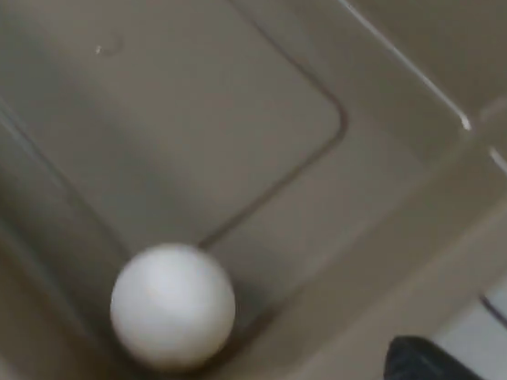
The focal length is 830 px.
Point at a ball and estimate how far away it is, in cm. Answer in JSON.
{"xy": [173, 303], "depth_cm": 24.6}
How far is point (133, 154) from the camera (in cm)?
30.4
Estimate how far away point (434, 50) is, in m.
0.309
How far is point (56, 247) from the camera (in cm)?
29.5
